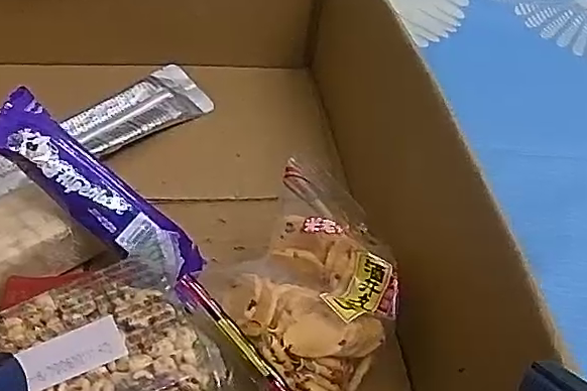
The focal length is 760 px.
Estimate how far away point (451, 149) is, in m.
0.262
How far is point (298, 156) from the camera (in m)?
0.414
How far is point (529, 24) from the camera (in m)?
0.639
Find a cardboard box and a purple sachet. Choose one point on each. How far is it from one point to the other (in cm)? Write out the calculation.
Cardboard box: at (295, 44), depth ≈ 48.0 cm
Purple sachet: at (20, 131), depth ≈ 30.8 cm
Difference in the image plane ≈ 13.9 cm
Depth difference = 48.0 - 30.8 = 17.2 cm
Distance = sqrt(difference in the image plane^2 + depth difference^2) = sqrt(13.9^2 + 17.2^2) = 22.1 cm
